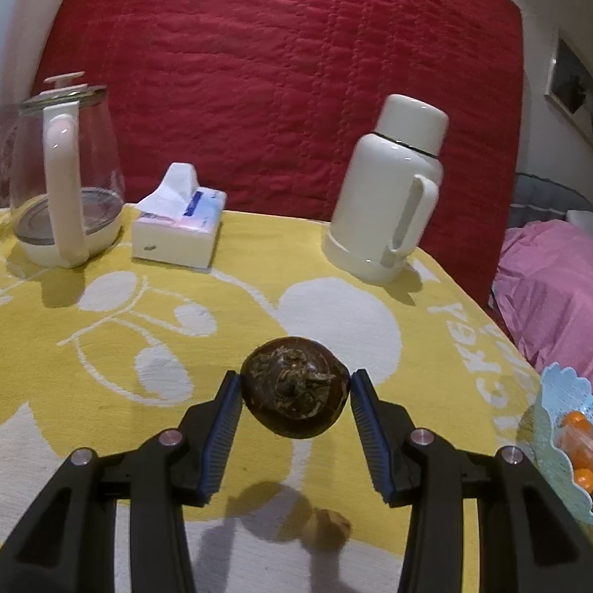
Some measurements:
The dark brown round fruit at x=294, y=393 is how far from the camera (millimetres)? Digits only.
107
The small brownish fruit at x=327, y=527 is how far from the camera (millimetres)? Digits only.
153
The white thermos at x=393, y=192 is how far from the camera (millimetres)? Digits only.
340
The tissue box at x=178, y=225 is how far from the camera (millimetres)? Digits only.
304
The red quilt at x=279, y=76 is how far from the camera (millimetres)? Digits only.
694
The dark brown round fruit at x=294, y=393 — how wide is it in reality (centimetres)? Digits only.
4.2
